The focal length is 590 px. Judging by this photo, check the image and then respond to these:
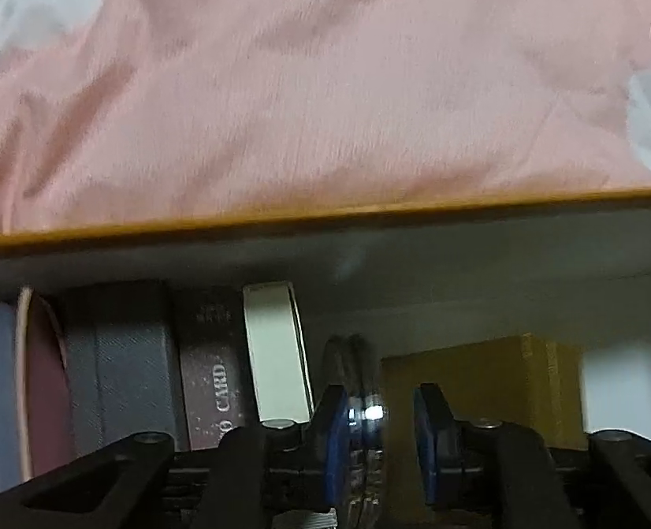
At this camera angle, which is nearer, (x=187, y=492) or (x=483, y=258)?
(x=187, y=492)

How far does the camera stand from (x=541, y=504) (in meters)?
0.072

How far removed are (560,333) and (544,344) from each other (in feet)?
0.317

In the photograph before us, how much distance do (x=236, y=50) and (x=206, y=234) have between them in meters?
0.135

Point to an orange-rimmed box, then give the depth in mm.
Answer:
[368,215], 142 mm

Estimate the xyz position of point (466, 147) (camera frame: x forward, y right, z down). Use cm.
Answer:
(25.5, 6.3, -5.3)

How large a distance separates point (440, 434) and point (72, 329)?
112mm

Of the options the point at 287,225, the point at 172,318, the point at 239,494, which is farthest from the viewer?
the point at 172,318

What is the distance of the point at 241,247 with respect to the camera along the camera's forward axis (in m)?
0.151

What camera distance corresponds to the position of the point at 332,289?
19.7 cm

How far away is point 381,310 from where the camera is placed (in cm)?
24.3

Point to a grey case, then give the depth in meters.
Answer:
(124, 363), 0.162 meters

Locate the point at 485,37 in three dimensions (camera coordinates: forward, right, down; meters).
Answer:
(0.274, 0.079, -0.115)

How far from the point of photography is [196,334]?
0.583ft

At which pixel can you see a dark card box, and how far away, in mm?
(216, 363), 178 mm

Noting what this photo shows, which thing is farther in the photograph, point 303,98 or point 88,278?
point 303,98

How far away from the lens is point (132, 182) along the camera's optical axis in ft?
0.746

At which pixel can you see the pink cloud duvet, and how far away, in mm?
(305,9), 251 mm

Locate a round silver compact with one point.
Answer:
(362, 419)

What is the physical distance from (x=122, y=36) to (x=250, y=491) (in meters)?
0.226

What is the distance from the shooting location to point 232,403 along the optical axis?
17.6 centimetres

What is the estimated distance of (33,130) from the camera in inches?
8.62
